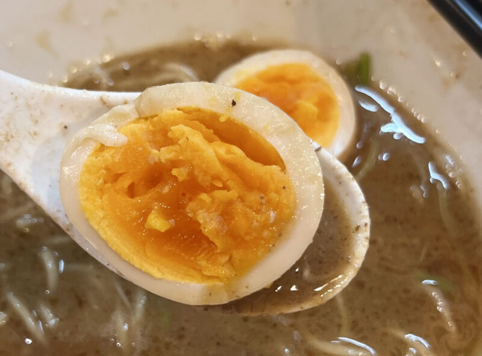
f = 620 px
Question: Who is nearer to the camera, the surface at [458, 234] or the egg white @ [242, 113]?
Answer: The egg white @ [242, 113], I think.

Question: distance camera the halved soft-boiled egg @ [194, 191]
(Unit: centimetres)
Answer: Looks like 11.5 cm.

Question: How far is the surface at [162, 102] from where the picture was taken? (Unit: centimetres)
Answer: Around 11.9 cm.

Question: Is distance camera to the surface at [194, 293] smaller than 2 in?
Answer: No

